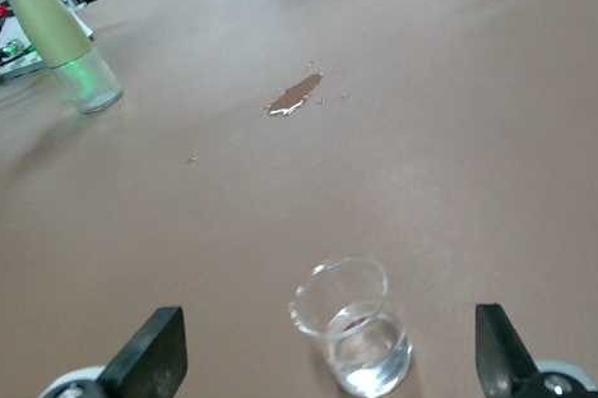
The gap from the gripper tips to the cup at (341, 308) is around 14.9 centimetres.
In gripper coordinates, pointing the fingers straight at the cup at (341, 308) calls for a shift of 0.3 centimetres left and 6.5 centimetres down.
